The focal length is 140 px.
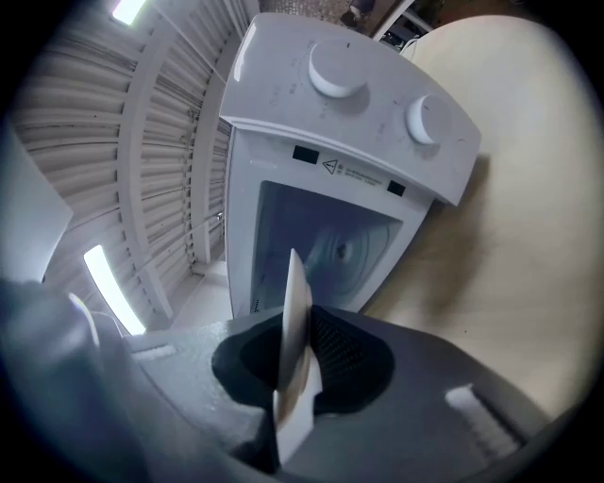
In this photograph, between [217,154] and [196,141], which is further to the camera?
[217,154]

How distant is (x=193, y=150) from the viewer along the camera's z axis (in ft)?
6.477

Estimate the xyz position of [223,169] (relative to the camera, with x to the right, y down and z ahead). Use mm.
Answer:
(-2232, -1851, 3369)

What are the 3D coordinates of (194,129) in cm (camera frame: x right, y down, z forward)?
(-194.5, -189.9, 178.8)

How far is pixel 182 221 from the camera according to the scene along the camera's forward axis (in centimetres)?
227.1

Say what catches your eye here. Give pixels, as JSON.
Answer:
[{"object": "plate", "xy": [290, 321]}]

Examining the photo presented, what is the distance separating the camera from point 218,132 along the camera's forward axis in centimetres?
252.6

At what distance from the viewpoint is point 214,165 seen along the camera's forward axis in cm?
289.8

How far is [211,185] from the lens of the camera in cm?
303.8

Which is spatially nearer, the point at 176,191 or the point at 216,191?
the point at 176,191

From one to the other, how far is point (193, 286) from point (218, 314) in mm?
904

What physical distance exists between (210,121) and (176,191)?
1.356 meters

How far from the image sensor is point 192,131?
1761mm

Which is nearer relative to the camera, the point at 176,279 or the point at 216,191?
the point at 176,279

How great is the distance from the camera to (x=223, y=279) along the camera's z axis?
297.8cm

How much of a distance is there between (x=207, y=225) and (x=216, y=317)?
74.16 inches

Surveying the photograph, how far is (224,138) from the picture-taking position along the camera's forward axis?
9.367ft

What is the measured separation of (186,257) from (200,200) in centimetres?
127.8
